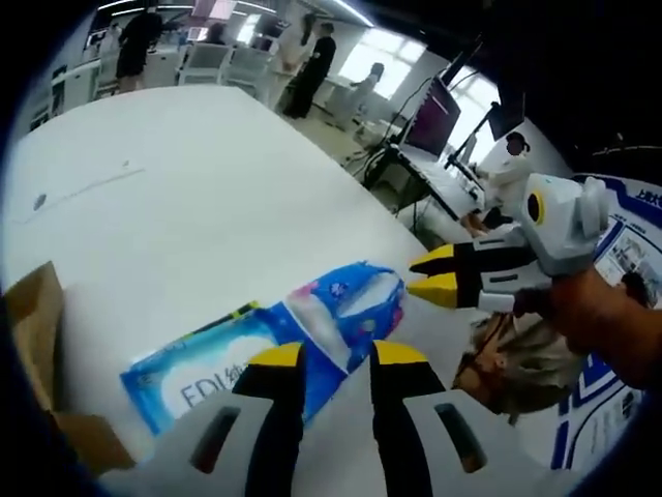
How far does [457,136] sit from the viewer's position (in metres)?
3.311

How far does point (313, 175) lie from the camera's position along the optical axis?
0.448m

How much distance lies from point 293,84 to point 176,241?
339.6 cm

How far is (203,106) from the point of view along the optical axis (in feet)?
1.490

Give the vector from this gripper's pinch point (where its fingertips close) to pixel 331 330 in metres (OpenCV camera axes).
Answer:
(-0.005, 0.029, 0.072)

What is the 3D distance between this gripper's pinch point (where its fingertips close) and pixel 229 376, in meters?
0.095

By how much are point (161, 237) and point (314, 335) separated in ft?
0.699

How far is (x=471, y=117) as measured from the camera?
306.4 cm

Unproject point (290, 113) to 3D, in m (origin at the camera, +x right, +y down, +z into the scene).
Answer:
(-0.766, -2.083, 2.896)

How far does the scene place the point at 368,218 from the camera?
1.438ft

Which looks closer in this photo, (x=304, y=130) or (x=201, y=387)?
(x=201, y=387)

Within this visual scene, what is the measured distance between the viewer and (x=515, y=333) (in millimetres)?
513

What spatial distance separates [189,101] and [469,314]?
95.6 centimetres

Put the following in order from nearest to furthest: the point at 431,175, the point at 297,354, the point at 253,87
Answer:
the point at 297,354 → the point at 431,175 → the point at 253,87

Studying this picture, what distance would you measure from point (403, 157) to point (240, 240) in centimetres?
45.7

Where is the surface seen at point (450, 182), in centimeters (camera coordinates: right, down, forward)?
(37.5, -21.5, 64.5)

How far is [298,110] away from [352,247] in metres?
3.449

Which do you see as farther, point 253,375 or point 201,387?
point 201,387

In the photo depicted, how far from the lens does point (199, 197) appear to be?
264mm

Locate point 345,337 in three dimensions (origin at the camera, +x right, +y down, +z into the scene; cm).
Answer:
(0.7, 8.7, 19.9)

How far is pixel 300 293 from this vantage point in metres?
0.213

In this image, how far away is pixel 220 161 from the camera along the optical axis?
1.105ft

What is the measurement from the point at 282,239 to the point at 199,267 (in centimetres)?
12.2

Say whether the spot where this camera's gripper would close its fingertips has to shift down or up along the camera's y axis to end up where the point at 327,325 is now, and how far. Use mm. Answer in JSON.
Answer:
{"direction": "down", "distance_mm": 24}

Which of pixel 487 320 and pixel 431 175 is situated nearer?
pixel 431 175

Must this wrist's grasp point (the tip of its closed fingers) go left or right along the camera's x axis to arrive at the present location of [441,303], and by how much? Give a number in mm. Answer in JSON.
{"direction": "right", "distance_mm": 91}

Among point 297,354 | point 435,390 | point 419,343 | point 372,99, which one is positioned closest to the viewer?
point 435,390
